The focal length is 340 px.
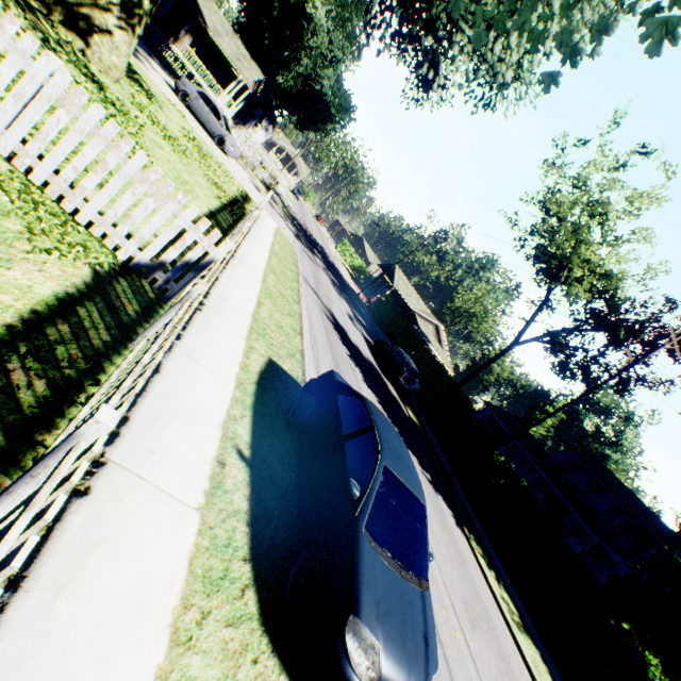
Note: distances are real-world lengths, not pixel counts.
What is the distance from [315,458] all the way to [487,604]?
28.4 feet

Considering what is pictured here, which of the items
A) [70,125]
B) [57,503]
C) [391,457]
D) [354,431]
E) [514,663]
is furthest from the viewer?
[514,663]

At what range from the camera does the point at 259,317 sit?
855cm

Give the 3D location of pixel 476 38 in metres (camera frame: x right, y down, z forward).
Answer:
(2.79, -6.21, 7.01)

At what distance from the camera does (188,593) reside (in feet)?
9.69

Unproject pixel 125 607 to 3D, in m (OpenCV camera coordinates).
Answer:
(-1.59, 1.97, 2.52)

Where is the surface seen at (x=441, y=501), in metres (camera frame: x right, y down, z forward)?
(3.71, 5.94, 12.55)

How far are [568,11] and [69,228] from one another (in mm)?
9020

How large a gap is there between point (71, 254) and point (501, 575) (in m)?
16.1

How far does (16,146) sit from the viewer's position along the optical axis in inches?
178

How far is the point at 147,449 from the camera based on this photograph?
11.5ft

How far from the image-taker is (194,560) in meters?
3.18

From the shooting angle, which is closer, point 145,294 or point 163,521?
point 163,521

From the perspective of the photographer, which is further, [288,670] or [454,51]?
[454,51]

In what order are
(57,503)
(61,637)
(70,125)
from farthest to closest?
(70,125) → (61,637) → (57,503)

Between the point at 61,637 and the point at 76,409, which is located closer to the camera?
the point at 61,637

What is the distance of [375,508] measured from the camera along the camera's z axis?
4.21 m

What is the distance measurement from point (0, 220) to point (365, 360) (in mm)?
15142

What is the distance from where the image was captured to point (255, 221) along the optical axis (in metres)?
16.2

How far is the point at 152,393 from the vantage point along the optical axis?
4055 millimetres

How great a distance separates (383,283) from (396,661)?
64.4 meters

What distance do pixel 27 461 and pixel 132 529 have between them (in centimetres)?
97

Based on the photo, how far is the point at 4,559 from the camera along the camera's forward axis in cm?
138
